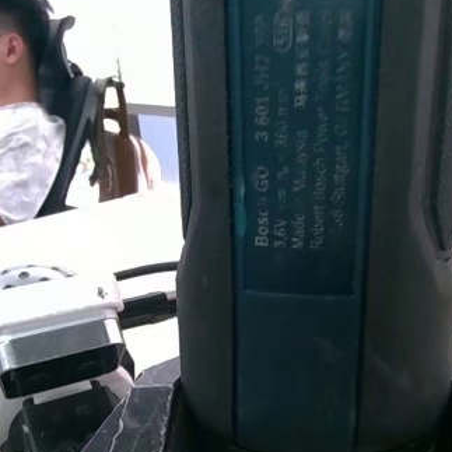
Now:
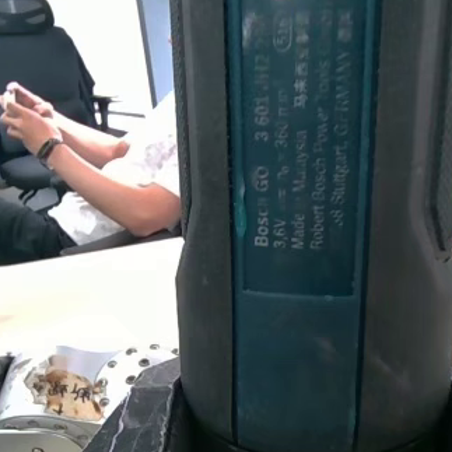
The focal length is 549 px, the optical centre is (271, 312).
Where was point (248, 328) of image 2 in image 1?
moved
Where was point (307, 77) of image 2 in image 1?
moved
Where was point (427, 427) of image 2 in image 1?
on the gripper
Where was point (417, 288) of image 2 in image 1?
on the gripper
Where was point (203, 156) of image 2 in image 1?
on the gripper
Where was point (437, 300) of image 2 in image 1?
on the gripper
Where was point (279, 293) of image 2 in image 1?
moved
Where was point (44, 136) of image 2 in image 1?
out of view
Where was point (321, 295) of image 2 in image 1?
moved
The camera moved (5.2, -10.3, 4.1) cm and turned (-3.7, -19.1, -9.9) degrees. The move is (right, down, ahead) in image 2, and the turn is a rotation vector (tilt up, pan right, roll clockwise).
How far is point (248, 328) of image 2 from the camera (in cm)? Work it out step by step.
In image 1: it moved, so can't triangulate
Estimated depth: about 6.3 cm
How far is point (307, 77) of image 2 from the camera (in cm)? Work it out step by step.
In image 1: it moved, so can't triangulate
Estimated depth: about 5.6 cm
